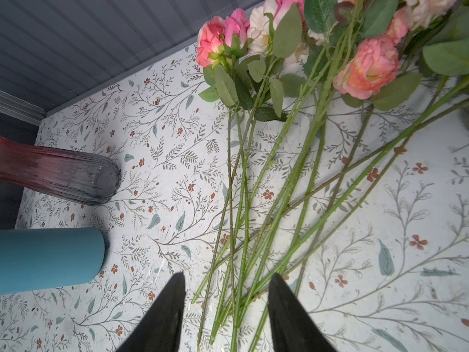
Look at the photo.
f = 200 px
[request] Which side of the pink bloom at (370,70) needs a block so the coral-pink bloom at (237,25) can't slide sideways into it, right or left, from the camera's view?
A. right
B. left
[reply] B
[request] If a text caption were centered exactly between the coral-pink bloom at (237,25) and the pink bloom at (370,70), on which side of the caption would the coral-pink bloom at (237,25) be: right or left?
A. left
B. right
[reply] A
